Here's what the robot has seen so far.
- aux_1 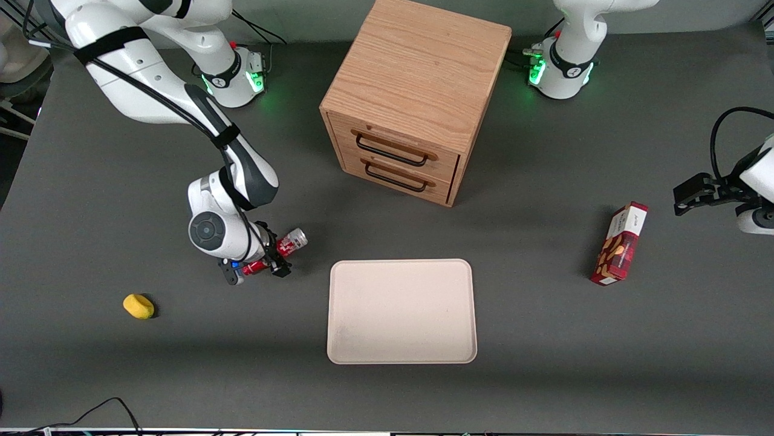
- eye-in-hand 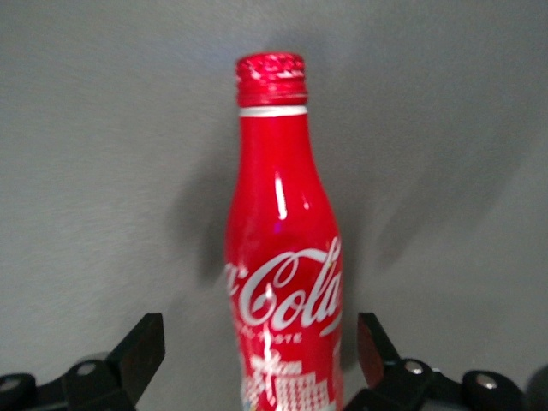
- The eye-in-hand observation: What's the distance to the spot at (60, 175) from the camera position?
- 5.9 in, roughly.
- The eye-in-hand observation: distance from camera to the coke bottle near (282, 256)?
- Looks like 4.5 in.
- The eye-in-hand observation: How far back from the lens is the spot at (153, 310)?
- Close to 6.8 in.
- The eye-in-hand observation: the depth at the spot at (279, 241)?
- It's roughly 4.5 in from the lens.
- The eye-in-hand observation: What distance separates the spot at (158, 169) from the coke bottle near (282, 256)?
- That's roughly 3.1 in.
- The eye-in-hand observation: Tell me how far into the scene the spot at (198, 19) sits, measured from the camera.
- Roughly 5.5 in from the viewpoint.
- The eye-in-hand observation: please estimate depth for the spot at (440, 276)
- Estimated at 7.1 in.
